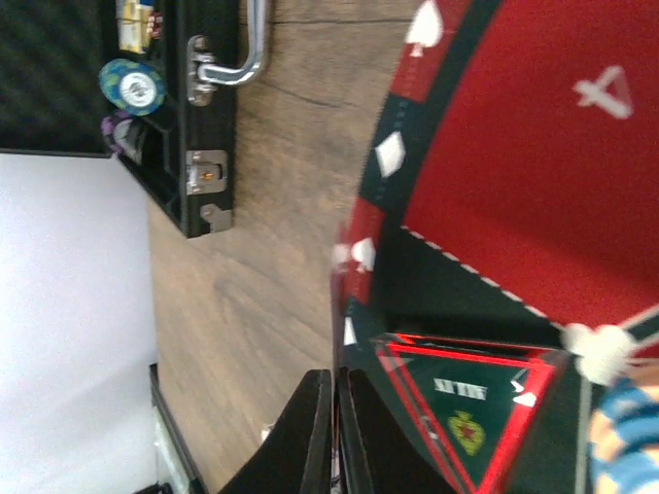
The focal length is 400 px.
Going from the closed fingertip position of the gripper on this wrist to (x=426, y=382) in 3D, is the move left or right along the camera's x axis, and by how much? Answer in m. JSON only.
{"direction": "right", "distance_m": 0.034}

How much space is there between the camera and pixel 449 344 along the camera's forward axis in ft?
0.44

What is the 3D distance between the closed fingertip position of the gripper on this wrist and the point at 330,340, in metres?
0.11

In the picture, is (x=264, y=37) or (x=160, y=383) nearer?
(x=264, y=37)

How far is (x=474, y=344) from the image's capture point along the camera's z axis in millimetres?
127

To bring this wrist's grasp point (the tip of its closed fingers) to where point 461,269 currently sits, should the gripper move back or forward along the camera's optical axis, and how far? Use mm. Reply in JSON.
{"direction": "forward", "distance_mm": 33}

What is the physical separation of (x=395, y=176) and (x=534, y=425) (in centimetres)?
9.0

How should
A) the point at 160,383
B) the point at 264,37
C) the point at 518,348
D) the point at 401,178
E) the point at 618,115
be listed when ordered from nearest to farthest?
the point at 618,115 → the point at 518,348 → the point at 401,178 → the point at 264,37 → the point at 160,383

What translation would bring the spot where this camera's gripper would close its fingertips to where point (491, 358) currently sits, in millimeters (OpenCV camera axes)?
(47, -1, 24)

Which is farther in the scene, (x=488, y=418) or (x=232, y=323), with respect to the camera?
(x=232, y=323)

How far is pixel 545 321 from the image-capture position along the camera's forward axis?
0.358ft

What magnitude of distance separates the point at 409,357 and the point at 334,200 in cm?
7.5

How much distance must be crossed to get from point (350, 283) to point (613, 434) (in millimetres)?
106

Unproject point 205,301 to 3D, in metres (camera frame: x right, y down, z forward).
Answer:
(-0.107, 0.047, 0.351)

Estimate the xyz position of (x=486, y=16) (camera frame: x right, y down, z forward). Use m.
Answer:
(0.044, -0.063, 0.109)

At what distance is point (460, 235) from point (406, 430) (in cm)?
8.1

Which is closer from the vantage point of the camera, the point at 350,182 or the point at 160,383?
the point at 350,182

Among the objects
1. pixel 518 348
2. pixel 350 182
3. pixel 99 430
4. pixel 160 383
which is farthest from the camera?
pixel 99 430

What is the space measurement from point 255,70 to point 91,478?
2.455 feet

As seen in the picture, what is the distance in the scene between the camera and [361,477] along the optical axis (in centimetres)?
5.6

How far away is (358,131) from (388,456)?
129 mm

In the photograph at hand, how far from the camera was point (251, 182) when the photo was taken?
0.800ft

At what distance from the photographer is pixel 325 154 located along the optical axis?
181mm

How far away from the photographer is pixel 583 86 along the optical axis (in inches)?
3.67

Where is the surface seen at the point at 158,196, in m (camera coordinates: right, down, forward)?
(-0.128, -0.038, 0.302)

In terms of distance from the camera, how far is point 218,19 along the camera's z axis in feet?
0.71

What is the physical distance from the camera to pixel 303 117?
0.19 m
